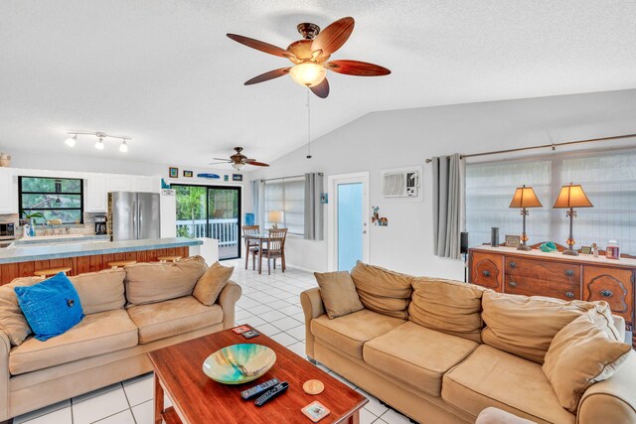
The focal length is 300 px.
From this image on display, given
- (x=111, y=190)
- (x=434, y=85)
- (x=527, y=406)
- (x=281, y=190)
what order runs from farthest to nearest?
(x=281, y=190) > (x=111, y=190) > (x=434, y=85) > (x=527, y=406)

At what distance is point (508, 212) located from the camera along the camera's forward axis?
3650 mm

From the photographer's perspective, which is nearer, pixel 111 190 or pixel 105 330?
pixel 105 330

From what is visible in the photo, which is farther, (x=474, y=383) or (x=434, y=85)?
(x=434, y=85)

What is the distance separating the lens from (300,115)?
15.7 ft

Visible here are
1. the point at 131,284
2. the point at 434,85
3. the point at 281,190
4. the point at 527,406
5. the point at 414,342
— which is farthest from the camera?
the point at 281,190

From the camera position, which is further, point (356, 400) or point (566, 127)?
point (566, 127)

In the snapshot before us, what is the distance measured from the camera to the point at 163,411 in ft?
5.99

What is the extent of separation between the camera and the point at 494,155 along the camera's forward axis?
3.73 metres

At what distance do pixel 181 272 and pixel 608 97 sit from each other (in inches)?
180

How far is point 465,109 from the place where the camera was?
395 cm

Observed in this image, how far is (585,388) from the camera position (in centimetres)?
135

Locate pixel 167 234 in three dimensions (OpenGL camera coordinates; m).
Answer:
(-2.92, -0.44, -5.87)

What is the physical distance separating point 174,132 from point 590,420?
5426 mm

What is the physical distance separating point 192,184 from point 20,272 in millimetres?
4174

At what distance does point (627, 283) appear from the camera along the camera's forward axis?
248cm

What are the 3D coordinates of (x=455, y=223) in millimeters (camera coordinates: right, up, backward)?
(1798, -156, -3957)

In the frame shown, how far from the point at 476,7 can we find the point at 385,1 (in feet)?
1.87

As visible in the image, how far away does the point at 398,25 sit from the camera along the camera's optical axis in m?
2.25

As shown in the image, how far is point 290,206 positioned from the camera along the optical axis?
6.73m

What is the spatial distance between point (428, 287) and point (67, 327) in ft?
8.96

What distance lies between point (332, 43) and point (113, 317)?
8.77 feet

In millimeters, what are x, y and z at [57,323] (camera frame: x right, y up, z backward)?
(-1854, -791, -2152)
